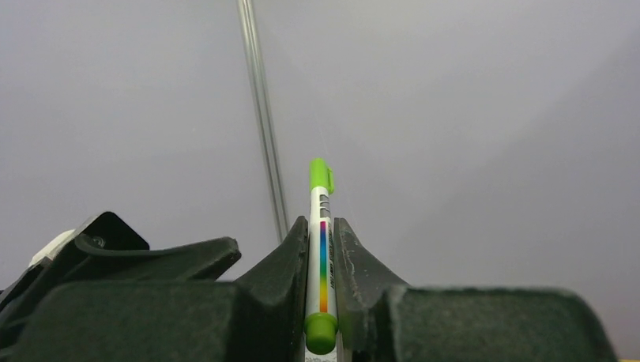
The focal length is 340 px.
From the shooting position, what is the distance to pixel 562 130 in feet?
1.91

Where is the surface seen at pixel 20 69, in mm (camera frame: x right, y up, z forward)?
(-459, 172, 528)

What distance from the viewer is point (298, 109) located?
0.87m

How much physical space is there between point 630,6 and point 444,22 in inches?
10.89

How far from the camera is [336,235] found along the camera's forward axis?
11.9 cm

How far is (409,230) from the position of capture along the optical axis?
2.519ft

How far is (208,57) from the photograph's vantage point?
809mm

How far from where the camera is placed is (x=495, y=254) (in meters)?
0.68

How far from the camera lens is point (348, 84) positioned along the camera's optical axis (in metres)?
0.79

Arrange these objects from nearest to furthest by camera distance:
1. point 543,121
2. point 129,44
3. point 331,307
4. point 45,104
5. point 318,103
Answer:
point 331,307, point 45,104, point 543,121, point 129,44, point 318,103

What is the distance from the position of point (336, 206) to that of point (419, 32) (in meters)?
0.43

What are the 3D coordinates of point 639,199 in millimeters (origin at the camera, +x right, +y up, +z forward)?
(521, -30, 543)

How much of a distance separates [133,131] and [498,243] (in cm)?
74.5

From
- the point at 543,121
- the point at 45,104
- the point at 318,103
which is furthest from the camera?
the point at 318,103

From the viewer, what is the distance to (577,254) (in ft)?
1.98

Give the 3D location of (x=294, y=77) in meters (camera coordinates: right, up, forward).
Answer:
(-0.064, 0.261, 0.863)

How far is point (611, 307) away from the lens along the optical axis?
0.59 m

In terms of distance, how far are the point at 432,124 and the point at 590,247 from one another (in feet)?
1.17

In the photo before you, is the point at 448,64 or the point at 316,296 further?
the point at 448,64

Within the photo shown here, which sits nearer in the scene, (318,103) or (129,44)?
(129,44)

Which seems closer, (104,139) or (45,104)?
(45,104)

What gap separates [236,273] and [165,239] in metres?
0.21

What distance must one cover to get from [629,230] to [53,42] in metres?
1.00
